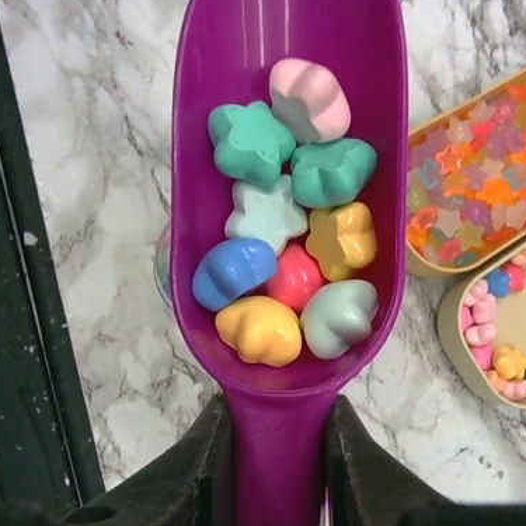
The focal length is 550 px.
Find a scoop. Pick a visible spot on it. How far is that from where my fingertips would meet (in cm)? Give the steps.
Where the fingertips would meet: pixel (289, 405), depth ≈ 14.9 cm
Scoop: pixel (237, 34), depth ≈ 14.4 cm
Forward = object depth − fingertip depth = 14.4 − 14.9 = -0.5 cm
Right of the fingertips ≈ -1.4 cm
Down from the fingertips ≈ -9.8 cm
Total distance = √(forward² + right² + down²) = √((-0.5)² + (-1.4)² + (-9.8)²) = 9.9 cm
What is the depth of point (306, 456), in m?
0.131
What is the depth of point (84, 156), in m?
0.369
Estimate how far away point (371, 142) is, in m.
0.144
